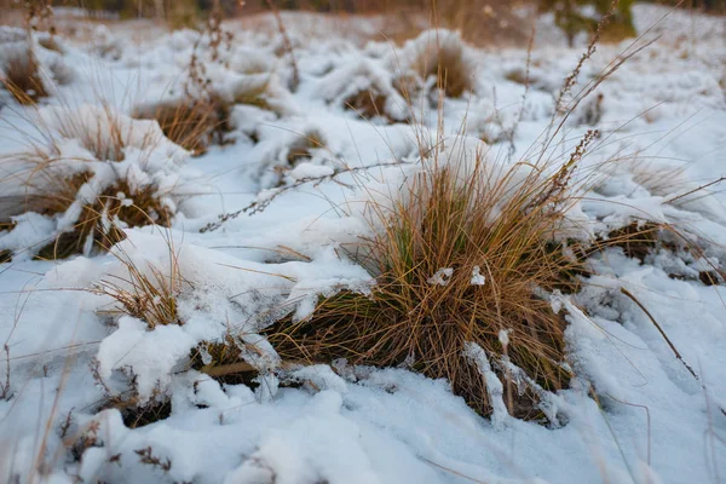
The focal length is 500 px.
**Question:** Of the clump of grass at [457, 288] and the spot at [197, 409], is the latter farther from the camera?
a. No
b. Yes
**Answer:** a

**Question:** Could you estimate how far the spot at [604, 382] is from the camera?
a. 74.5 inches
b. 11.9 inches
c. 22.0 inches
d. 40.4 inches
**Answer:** c

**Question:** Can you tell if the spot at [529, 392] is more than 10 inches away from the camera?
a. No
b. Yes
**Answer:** b

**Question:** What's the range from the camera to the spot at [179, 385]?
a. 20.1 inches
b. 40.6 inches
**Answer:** a

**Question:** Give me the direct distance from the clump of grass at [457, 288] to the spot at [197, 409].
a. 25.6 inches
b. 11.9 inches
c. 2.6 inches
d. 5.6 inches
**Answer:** b

